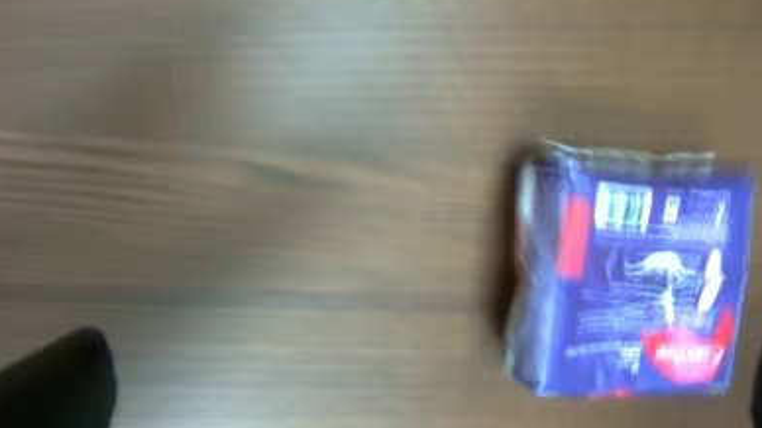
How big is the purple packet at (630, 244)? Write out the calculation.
Physical span ≈ 14.1 cm
Edge pixels: (621, 394), (637, 151)
Span in the image = sqrt((637 - 621)^2 + (394 - 151)^2) = 244 px
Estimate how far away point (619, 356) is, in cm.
33.0
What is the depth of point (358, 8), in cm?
33.6
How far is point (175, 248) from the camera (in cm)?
32.0
